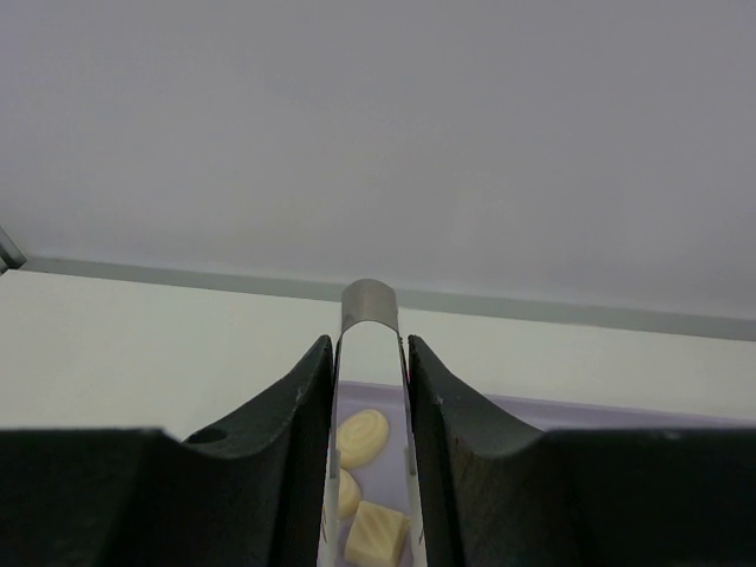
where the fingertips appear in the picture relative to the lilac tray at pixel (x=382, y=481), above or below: Above.
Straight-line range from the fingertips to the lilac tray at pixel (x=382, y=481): 14 centimeters.
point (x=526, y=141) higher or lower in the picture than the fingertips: Higher.
